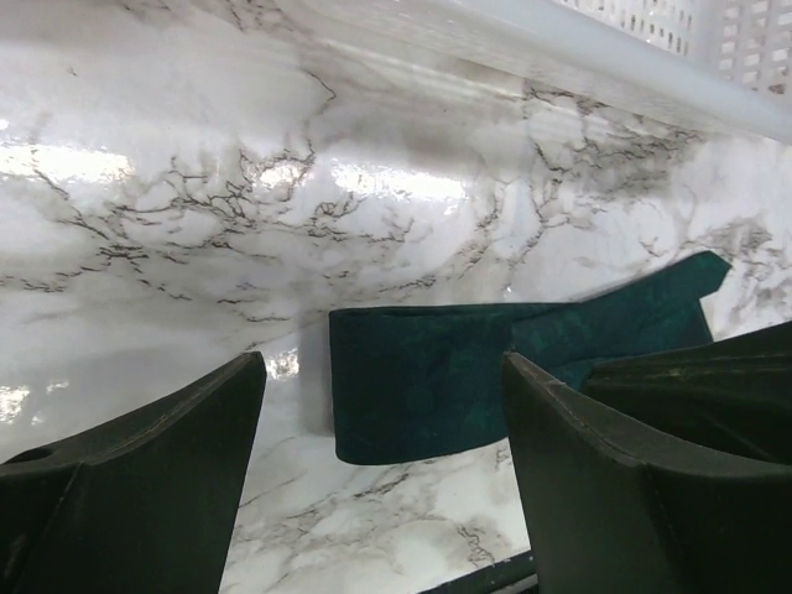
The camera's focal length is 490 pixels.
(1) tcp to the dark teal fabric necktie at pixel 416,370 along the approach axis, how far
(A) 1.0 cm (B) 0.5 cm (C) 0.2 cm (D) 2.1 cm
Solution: (D)
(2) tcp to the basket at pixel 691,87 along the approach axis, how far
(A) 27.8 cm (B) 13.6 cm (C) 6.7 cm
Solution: (C)
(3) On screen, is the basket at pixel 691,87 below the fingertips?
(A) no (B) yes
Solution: (A)
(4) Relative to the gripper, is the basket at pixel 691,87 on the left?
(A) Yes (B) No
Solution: (B)
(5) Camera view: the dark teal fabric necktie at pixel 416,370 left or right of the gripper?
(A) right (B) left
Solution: (A)
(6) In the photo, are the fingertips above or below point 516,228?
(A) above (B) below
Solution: (B)
